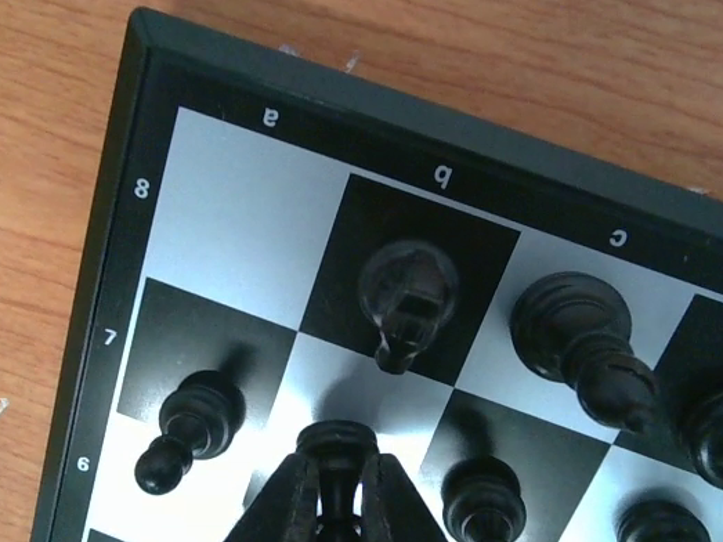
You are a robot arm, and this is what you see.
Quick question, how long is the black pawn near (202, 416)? 2.6 centimeters
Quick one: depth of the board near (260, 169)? 9.7 centimeters
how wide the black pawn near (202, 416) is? 1.4 centimeters
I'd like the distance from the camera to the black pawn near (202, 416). 10.4 centimeters
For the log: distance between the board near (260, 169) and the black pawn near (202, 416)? 4.8 centimeters
